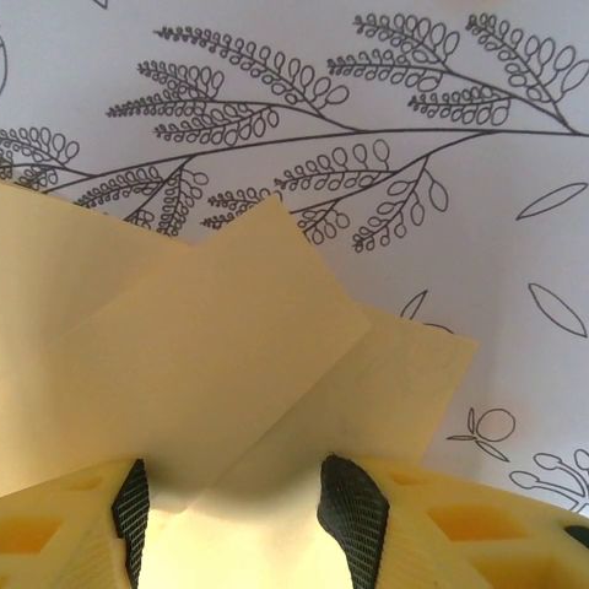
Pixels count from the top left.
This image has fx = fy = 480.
1. Looking at the wrist camera feed, what's the up/down separation between the paper at pixel <210, 336> and the gripper's pointing line in cm? Leave out the unit. Count down as positive.
-3.0
2. how far is the paper at pixel <210, 336> off the gripper centerline, left or right in cm? Leave out the unit. Positive means right.
-0.6
